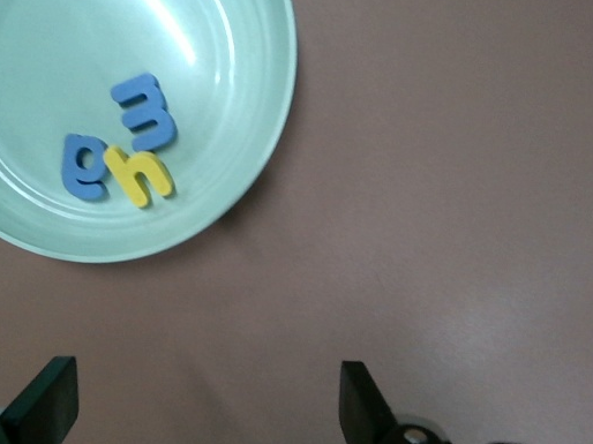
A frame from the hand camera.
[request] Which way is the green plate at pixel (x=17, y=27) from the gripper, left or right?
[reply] Left!
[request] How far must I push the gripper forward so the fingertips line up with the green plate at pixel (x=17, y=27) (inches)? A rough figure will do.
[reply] Approx. 3 in.
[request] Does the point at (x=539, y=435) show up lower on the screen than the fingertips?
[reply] Yes.
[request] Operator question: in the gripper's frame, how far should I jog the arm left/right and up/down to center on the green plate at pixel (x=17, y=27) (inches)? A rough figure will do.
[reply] 4 in left, 6 in up.
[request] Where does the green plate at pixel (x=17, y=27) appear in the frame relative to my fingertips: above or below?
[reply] Above.
